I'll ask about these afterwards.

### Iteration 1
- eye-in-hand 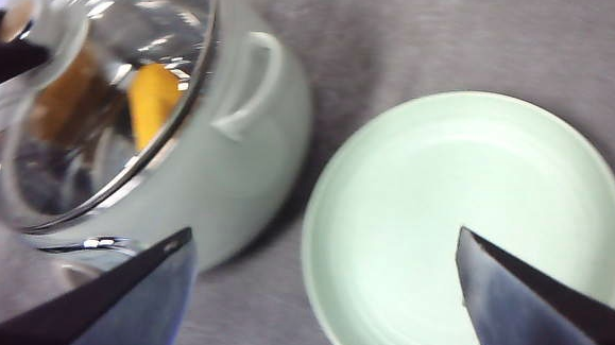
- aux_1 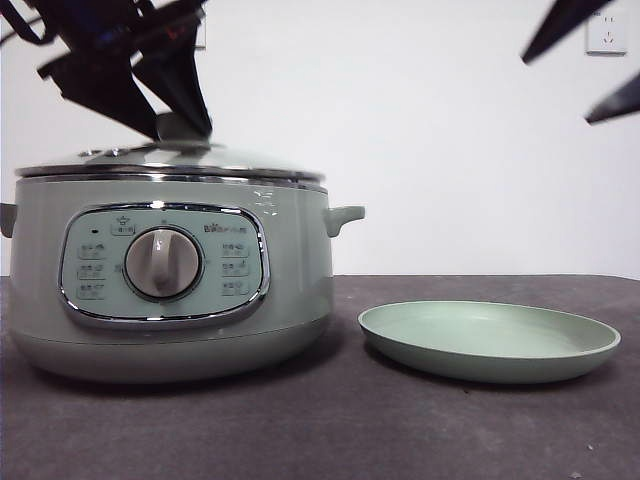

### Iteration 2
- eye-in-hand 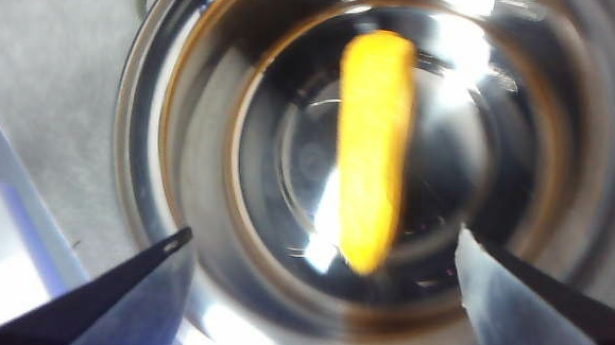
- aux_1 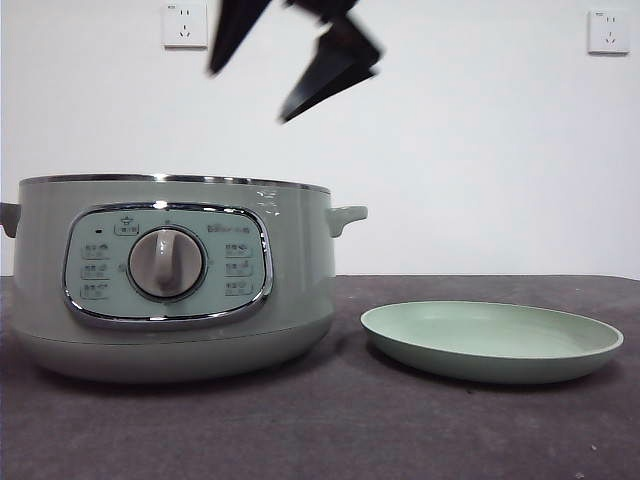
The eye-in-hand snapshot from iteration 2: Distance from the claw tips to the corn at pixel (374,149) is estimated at eleven centimetres.
